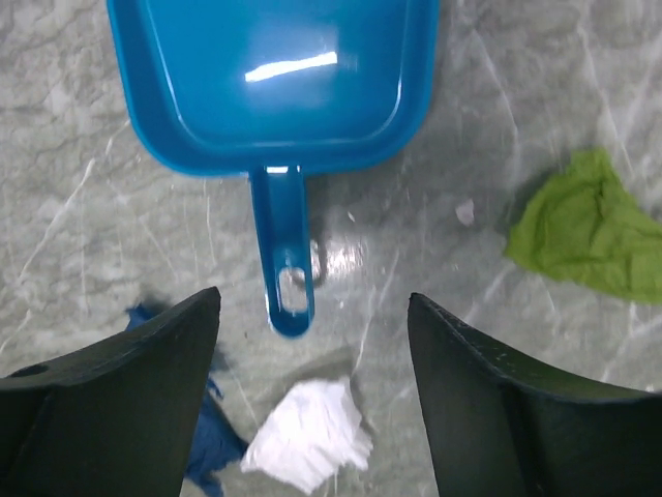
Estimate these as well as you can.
(1) The blue dustpan stays put; if you carried the green scrap there, would you move it right or left across the image?
Solution: left
(2) If we drive the gripper forward 100 mm, do the fingertips go past the point where they'd be even with the blue dustpan?
Solution: yes
